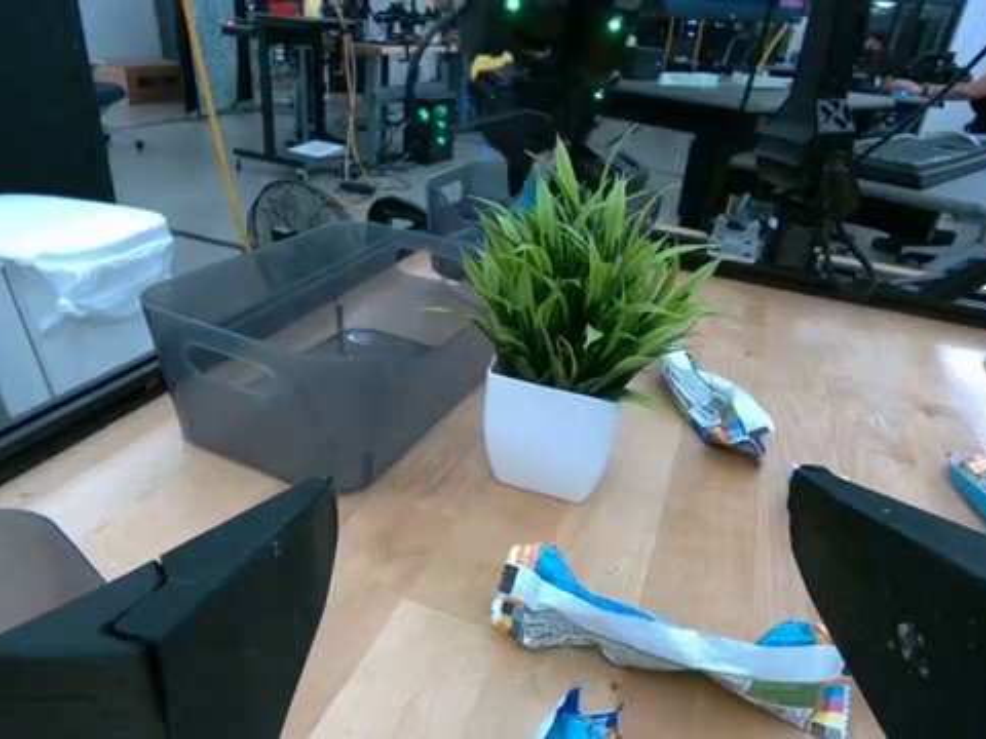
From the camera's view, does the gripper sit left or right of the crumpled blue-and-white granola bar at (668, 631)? left
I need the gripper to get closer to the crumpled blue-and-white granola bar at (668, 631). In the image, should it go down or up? down
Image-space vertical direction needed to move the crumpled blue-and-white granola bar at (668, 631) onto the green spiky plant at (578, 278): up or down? up
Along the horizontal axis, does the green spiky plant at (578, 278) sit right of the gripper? yep
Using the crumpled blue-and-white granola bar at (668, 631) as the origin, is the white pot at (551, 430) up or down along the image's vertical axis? up
